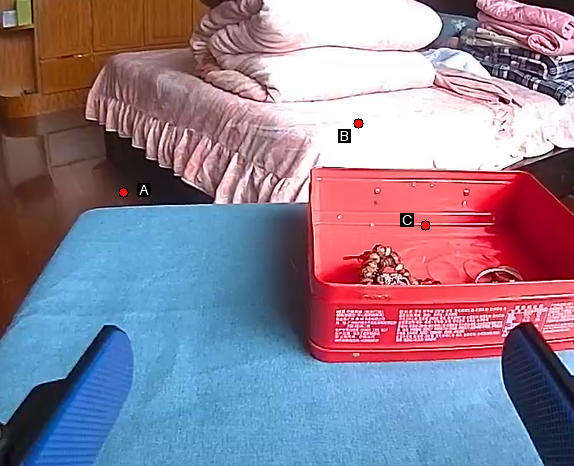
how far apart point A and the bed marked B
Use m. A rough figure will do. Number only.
1.2
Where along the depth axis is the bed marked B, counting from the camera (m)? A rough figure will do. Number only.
1.2
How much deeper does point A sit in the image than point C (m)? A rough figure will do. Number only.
1.5
